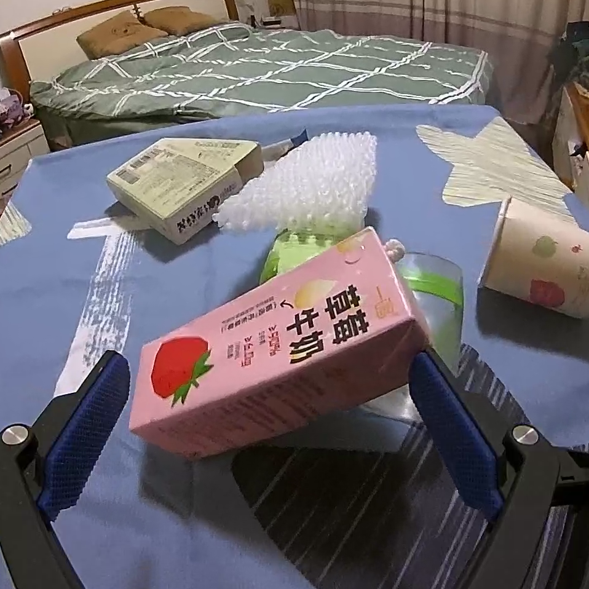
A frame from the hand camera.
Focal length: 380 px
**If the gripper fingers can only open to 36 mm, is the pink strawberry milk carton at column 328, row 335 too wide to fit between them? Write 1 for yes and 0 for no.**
1

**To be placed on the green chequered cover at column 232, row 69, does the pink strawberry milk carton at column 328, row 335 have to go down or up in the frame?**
up

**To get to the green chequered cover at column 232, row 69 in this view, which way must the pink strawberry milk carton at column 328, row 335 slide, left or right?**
left

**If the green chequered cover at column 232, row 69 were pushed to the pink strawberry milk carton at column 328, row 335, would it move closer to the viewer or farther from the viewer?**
closer

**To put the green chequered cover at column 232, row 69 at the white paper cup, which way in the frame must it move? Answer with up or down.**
down

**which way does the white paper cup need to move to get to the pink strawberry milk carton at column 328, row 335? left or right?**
left

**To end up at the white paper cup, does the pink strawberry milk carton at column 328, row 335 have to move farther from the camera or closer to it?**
farther

